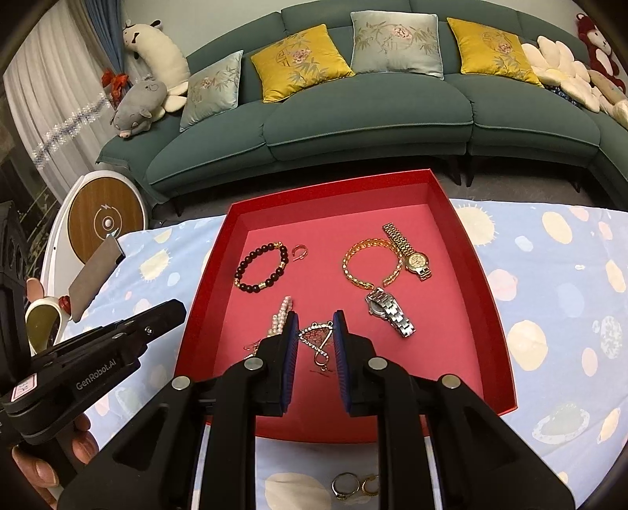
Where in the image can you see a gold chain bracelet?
(371, 262)

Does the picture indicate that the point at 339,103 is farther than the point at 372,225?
Yes

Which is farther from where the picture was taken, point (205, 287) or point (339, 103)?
point (339, 103)

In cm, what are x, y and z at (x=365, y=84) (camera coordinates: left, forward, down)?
(-18.7, 71.5, -62.6)

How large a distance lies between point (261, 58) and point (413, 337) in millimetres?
1317

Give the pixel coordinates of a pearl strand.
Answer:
[282,317]

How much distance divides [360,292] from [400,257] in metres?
0.051

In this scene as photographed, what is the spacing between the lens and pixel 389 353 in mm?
175

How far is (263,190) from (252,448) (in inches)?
46.50

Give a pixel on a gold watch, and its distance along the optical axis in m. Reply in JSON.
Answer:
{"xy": [410, 255], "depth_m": 0.220}

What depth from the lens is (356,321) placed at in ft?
0.661

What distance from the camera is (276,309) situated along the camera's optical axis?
9.05 inches

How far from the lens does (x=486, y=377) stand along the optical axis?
12.5 cm

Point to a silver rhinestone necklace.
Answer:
(318, 341)

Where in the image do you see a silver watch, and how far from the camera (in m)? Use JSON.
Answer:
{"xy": [388, 312], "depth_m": 0.182}

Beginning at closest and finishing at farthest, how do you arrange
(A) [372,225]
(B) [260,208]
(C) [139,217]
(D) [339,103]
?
(A) [372,225], (B) [260,208], (D) [339,103], (C) [139,217]

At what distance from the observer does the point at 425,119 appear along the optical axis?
592 mm

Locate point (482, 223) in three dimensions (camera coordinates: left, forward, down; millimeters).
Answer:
(-190, 224, -36)

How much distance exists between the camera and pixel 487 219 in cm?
22.4

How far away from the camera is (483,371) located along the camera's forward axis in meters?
0.133

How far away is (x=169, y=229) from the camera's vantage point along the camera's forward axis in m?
0.387

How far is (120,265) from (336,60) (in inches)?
43.90

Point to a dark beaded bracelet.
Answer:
(261, 270)
